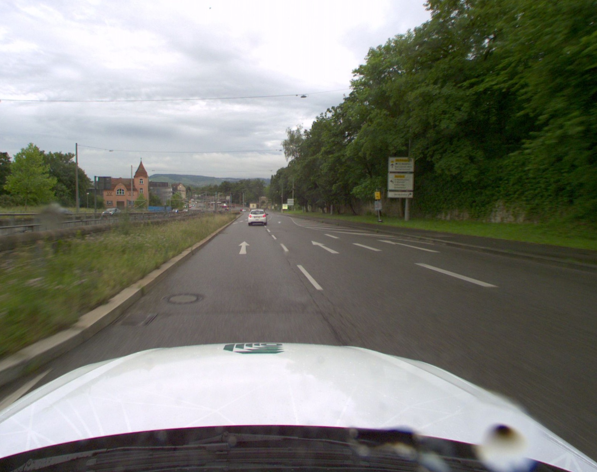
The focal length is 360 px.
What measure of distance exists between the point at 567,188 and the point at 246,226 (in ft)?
66.9

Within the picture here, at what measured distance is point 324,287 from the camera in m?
6.93

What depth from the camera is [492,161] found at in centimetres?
2453

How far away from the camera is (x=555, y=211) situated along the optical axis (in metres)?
20.0

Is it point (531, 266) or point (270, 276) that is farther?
point (531, 266)

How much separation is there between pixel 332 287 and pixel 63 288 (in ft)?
14.9

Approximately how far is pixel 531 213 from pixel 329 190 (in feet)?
101

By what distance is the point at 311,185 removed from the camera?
58702mm

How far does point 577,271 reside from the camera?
9.36 m

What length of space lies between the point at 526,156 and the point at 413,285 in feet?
60.2

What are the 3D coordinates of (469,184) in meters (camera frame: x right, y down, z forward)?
(11.36, -3.53, 26.20)

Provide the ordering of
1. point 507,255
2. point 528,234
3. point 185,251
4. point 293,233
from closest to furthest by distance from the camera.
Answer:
point 185,251
point 507,255
point 528,234
point 293,233

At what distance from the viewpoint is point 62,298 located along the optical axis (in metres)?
4.54

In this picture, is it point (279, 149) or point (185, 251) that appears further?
point (279, 149)

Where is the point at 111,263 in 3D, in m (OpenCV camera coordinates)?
(-3.56, 0.54, 6.42)

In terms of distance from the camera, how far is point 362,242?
16341 millimetres

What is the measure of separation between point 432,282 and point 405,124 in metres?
22.9

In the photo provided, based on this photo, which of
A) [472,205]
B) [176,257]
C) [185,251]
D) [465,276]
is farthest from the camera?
[472,205]

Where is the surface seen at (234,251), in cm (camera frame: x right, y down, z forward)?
(-232, 52, 1254)

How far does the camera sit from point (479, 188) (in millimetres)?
25326

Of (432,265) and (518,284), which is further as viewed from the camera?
(432,265)

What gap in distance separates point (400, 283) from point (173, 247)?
21.8 feet

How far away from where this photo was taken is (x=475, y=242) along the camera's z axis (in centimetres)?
1479
